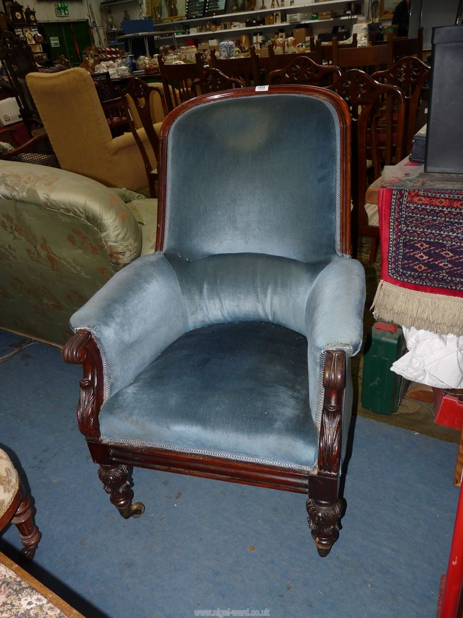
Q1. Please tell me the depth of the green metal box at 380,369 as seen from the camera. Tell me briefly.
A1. Approximately 1.95 metres.

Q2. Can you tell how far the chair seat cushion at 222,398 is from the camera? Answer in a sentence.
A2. It's roughly 1.56 metres from the lens.

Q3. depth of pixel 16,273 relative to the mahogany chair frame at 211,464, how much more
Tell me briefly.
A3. 0.77 metres, approximately.

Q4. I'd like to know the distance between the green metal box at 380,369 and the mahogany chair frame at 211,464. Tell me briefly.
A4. 0.67 metres or so.

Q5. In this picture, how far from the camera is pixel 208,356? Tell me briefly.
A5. Roughly 1.71 metres.

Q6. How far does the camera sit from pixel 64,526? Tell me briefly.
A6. About 1.84 metres.

